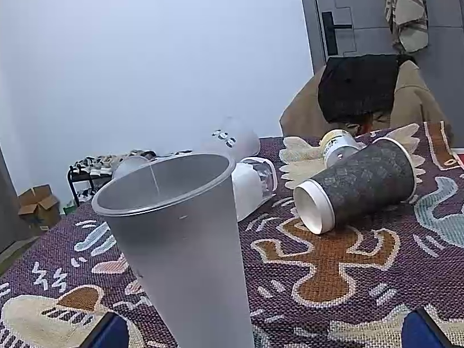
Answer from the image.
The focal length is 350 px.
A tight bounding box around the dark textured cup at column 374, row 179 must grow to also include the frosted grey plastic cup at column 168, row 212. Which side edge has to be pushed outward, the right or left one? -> left
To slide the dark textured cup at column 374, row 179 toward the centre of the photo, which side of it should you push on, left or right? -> right
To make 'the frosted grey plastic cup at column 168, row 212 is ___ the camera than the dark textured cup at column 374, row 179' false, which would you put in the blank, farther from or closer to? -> farther from
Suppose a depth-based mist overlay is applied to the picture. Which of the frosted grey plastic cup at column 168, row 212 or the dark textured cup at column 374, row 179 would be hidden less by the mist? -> the frosted grey plastic cup
